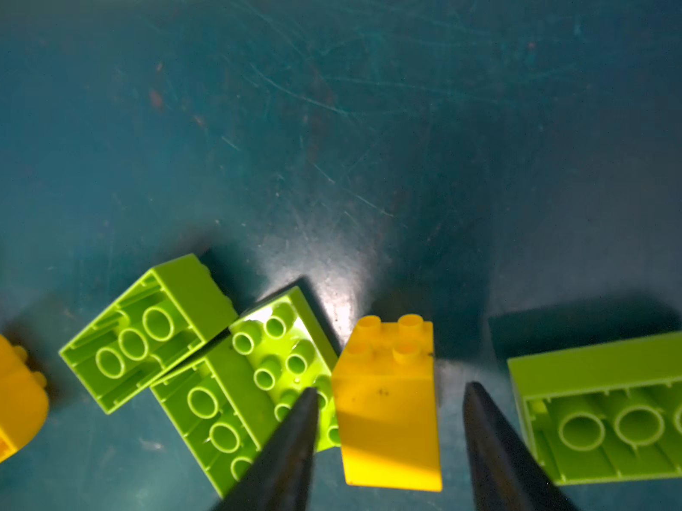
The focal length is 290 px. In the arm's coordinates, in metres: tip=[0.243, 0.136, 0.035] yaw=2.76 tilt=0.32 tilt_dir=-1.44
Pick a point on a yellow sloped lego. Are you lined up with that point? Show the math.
Yellow sloped lego: at (388, 399)
Where the gripper would land: (378, 401)
Gap right in the image ≈ 0.005 m
Gap up in the image ≈ 0.011 m
Image right, in the arm's axes = (cos(yaw), sin(yaw)) = (cos(2.76), sin(2.76)) = (-0.928, 0.372)
Image up, in the arm's axes = (-sin(yaw), cos(yaw)) = (-0.372, -0.928)
Move = gap right · image right + gap up · image up = 0.005 · (-0.928, 0.372) + 0.011 · (-0.372, -0.928) = (-0.009, -0.008) m
Target = tip + move = (0.243, 0.136) + (-0.009, -0.008) = (0.234, 0.128) m
Distance to move = √((-0.009)² + (-0.008)²) = 0.012 m
Lined up (within 0.02 m)? 0.012 < 0.02, so yes
